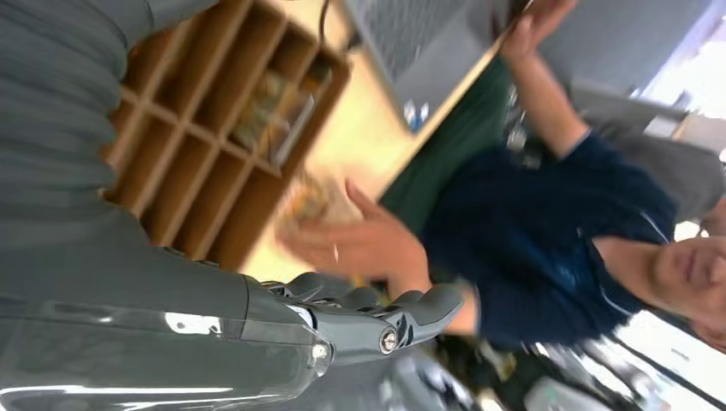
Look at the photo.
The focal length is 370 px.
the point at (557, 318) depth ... 59.3 cm
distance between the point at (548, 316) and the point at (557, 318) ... 1.5 cm
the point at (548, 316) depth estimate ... 59.4 cm
